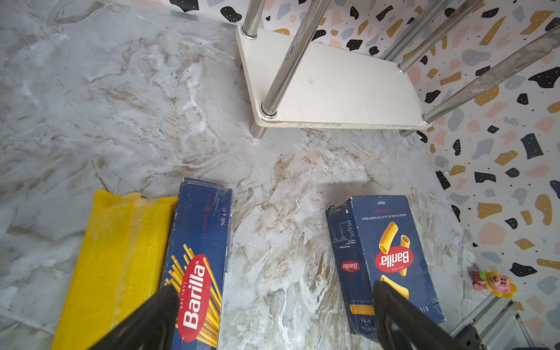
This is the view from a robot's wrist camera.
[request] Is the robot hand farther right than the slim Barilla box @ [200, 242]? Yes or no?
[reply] Yes
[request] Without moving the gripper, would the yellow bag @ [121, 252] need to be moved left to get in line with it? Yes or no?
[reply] No
